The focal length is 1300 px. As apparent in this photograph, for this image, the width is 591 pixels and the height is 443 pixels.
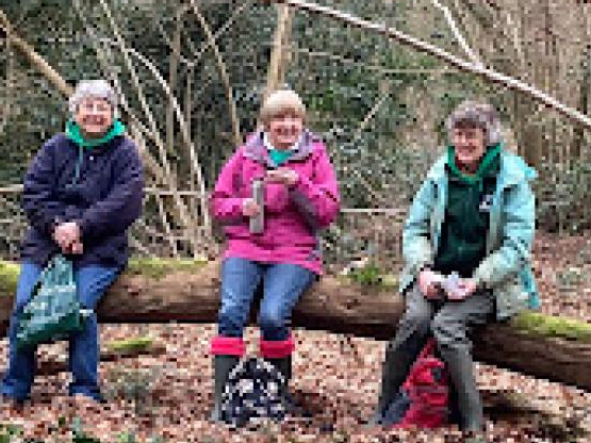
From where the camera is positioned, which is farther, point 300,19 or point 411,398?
point 300,19

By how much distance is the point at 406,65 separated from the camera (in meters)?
14.2

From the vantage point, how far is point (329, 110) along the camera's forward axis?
13127mm

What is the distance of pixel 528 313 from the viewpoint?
20.9ft

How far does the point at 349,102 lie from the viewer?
43.3 feet

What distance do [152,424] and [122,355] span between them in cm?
160

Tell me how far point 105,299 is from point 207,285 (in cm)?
55

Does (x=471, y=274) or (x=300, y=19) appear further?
(x=300, y=19)

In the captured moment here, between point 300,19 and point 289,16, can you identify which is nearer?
point 289,16

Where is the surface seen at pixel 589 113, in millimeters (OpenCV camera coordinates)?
(3713, -1364, 16206)

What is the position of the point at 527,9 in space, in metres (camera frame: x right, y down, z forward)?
(2.73, -2.50, 15.11)

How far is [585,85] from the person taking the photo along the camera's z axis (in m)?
16.4

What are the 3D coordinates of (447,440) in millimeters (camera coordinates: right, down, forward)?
(726, 1042, 6182)

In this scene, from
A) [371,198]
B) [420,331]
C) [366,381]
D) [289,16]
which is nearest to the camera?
[420,331]

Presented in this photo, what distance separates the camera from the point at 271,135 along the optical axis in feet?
22.4

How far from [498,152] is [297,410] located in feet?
5.56

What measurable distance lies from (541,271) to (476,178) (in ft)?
25.1

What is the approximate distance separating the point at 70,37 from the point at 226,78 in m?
2.16

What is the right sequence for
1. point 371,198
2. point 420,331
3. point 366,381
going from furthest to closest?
1. point 371,198
2. point 366,381
3. point 420,331

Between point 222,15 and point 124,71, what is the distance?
1145 millimetres

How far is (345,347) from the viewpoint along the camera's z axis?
9.48 meters

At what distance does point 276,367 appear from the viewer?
261 inches

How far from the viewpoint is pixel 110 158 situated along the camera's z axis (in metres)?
6.99
